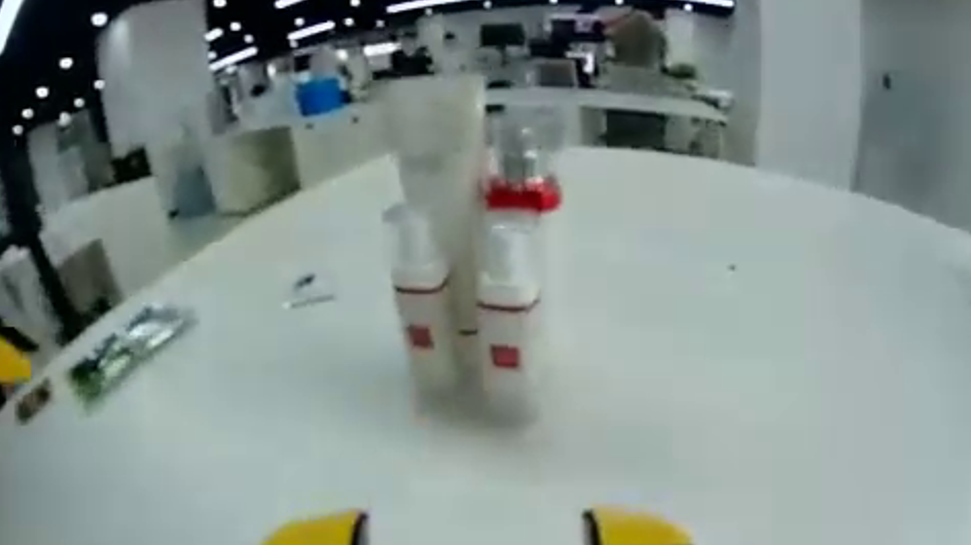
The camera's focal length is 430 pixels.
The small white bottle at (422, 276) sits 21.8 cm from the camera.
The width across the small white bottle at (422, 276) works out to 3.1 cm.
